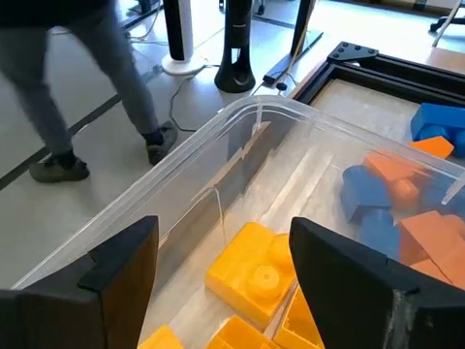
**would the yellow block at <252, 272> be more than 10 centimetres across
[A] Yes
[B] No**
B

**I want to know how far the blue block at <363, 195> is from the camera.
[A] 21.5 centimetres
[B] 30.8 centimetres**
B

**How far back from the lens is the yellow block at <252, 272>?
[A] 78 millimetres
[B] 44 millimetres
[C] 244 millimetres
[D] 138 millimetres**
C

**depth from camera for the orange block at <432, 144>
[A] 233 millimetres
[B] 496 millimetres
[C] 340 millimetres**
C

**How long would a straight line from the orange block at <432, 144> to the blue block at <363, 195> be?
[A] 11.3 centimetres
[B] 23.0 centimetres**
A

